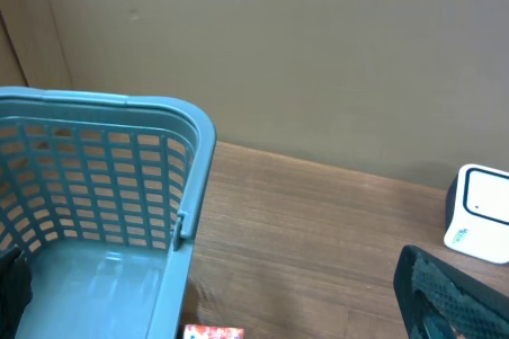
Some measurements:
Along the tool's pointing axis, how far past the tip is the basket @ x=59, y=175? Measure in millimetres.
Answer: The basket @ x=59, y=175: 324 mm.
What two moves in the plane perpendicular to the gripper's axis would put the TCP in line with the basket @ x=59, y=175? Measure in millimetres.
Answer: The gripper should go 197 mm left and 175 mm down.
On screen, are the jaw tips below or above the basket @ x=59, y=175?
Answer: The jaw tips appear below the basket @ x=59, y=175 in the picture.
